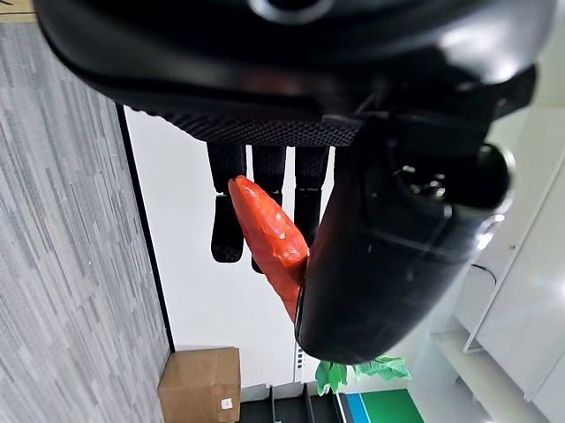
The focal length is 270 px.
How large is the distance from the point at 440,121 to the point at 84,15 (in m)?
0.068

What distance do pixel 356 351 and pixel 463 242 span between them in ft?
0.144

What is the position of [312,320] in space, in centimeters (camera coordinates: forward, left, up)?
(8.1, -0.5, -2.9)

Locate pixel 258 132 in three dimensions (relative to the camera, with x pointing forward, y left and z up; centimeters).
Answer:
(9.1, 1.3, 3.1)

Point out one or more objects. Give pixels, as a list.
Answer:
- orange root (268, 242)

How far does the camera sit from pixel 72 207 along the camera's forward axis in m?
1.240

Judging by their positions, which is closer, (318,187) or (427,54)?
(427,54)

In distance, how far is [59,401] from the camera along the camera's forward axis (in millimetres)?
1105

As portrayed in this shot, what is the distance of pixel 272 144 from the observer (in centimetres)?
10.0

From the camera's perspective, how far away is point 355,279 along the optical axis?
0.066m

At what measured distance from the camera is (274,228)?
10.1cm

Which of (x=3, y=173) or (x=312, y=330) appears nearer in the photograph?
(x=312, y=330)

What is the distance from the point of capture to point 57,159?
1.145 metres

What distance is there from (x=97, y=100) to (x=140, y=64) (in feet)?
6.010

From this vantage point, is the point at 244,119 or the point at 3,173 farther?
the point at 3,173

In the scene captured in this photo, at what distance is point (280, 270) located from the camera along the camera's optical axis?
0.102 metres

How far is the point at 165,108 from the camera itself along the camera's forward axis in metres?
0.064

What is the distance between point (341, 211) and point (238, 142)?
0.184 feet
